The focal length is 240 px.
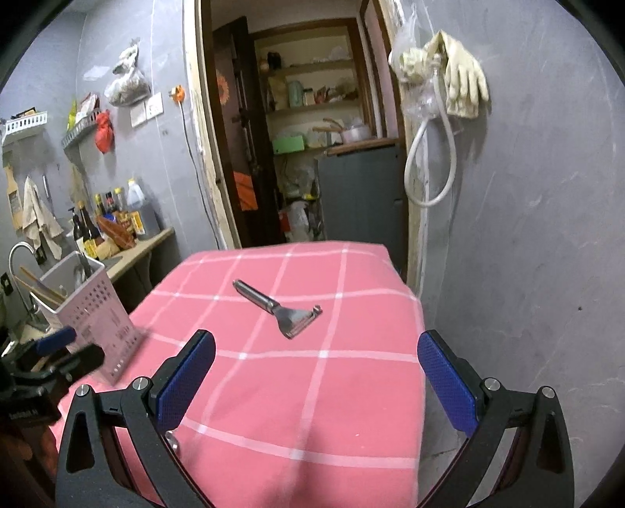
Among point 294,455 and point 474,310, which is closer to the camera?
point 294,455

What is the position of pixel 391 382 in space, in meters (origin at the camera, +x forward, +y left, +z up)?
(0.192, -0.071, -0.109)

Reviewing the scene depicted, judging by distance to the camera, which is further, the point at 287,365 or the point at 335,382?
the point at 287,365

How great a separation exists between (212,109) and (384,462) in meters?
1.011

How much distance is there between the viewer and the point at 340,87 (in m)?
1.613

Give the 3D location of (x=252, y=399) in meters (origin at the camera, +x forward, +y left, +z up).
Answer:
(0.201, 0.059, -0.132)

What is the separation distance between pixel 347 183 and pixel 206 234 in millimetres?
680

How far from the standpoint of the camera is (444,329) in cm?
87.9

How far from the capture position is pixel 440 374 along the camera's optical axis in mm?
82

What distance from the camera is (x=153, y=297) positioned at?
40.5cm

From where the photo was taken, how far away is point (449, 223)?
0.765 metres

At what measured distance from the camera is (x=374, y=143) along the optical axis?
102.7 cm

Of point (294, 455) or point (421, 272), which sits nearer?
point (294, 455)

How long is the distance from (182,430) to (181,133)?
0.878 meters

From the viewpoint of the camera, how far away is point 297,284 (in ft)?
1.197

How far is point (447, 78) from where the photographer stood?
0.393 meters

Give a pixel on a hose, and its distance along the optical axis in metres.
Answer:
(446,120), 0.488 metres

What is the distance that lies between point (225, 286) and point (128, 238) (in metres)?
0.658
